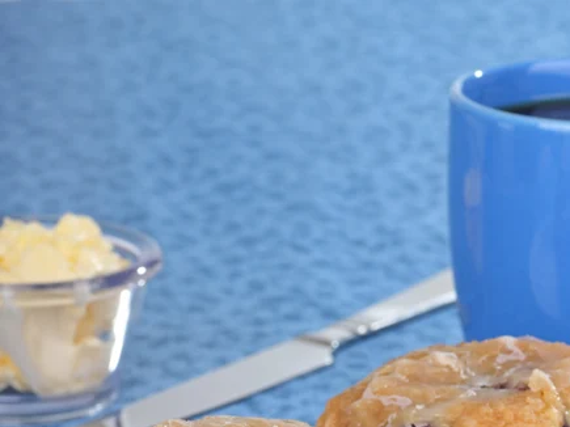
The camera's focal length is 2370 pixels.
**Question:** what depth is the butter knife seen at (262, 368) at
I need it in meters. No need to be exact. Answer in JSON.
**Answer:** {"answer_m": 0.73}

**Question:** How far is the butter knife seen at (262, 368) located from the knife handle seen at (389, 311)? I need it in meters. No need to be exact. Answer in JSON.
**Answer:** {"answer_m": 0.06}

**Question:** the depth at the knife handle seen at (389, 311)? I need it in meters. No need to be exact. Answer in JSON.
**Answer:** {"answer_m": 0.77}

